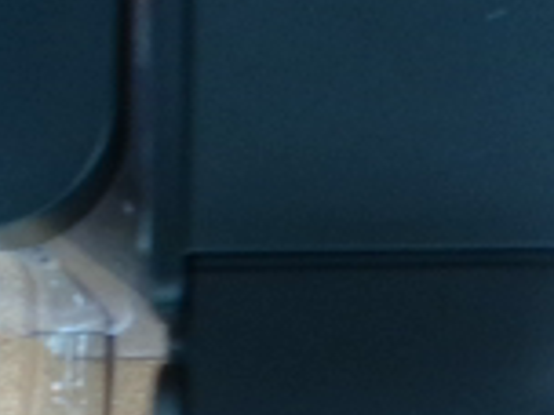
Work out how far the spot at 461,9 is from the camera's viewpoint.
16.2 centimetres
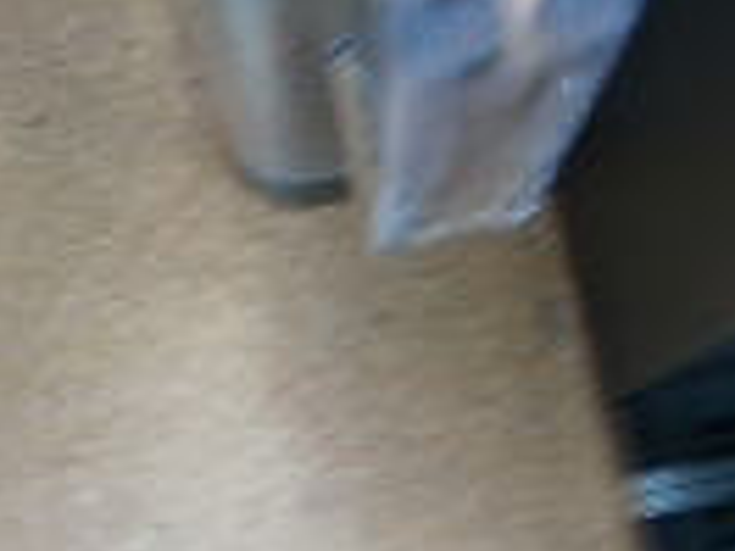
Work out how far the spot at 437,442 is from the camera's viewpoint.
42.7 centimetres
